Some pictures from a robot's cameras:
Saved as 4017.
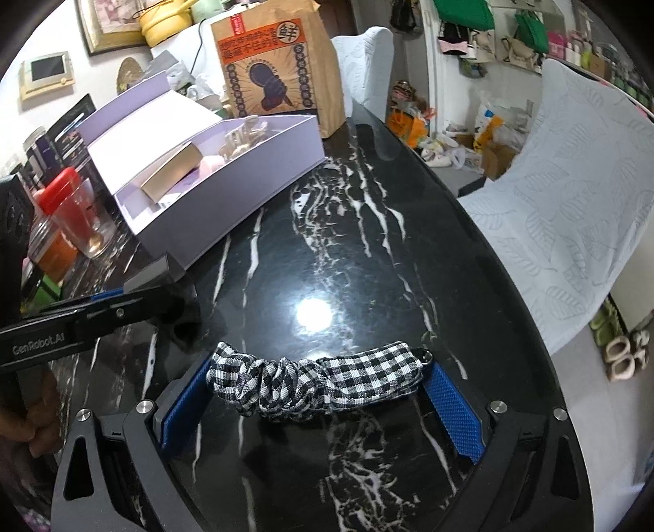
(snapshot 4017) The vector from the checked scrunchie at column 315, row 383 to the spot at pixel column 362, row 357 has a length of 0.02 m.
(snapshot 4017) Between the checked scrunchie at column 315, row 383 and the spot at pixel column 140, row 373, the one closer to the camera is the checked scrunchie at column 315, row 383.
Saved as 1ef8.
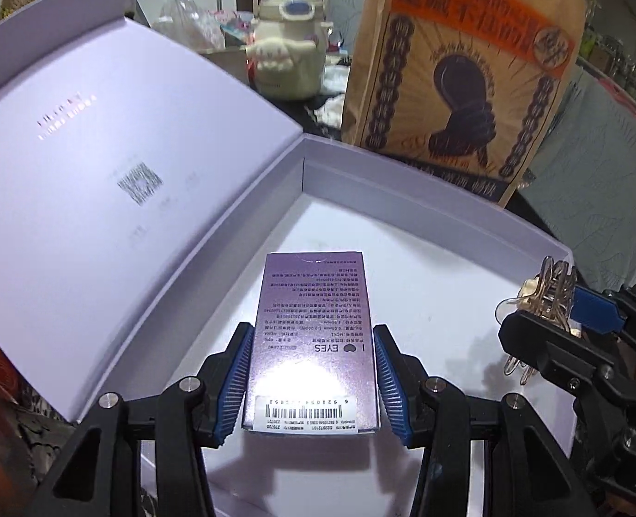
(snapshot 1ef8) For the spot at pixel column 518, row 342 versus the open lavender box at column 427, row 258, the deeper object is the open lavender box at column 427, row 258.
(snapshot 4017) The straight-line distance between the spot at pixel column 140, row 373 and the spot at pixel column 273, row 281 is 0.13 m.
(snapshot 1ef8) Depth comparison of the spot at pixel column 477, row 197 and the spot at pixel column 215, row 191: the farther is the spot at pixel column 477, row 197.
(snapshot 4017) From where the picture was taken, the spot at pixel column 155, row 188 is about 0.28 m away.
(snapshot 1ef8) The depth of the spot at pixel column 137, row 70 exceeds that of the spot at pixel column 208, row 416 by 0.07 m.
